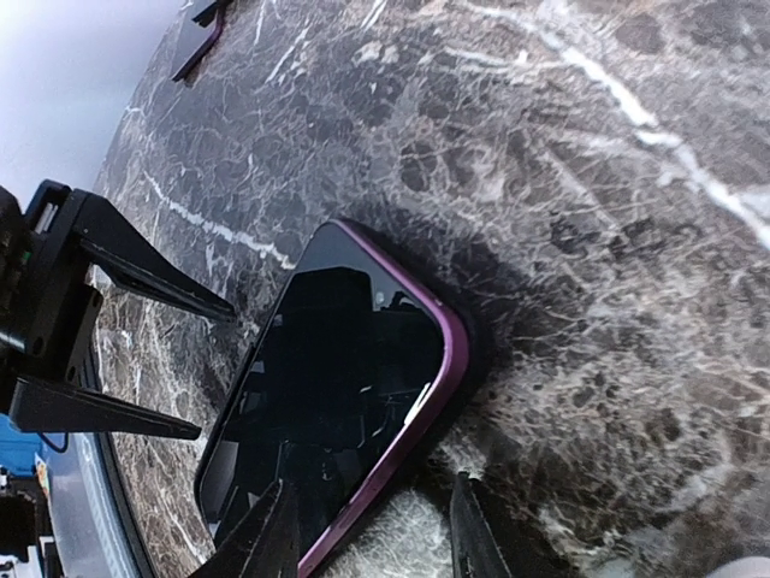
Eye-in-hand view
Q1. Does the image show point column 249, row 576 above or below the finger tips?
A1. below

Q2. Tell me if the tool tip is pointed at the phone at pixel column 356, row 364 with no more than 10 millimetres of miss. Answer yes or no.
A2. no

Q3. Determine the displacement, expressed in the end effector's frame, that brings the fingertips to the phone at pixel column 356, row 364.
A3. left 5 millimetres, then up 22 millimetres, then forward 28 millimetres

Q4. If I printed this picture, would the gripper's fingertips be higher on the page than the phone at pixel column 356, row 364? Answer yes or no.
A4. no

